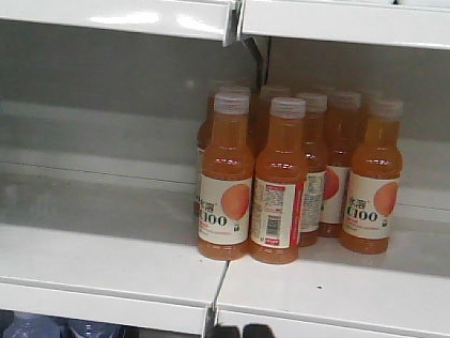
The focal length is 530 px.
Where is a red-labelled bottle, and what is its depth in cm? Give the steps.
Location: (281, 163)
Edges: (271, 262), (289, 97)
Size in the image = sqrt((289 - 271)^2 + (262 - 97)^2) = 166 px
Actual size ≈ 19.7 cm
Distance = focal length * actual size / size in the image = 530 * 19.7 / 166 = 62.9 cm
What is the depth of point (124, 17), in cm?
45.0
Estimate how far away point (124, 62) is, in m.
0.817
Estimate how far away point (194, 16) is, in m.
0.443
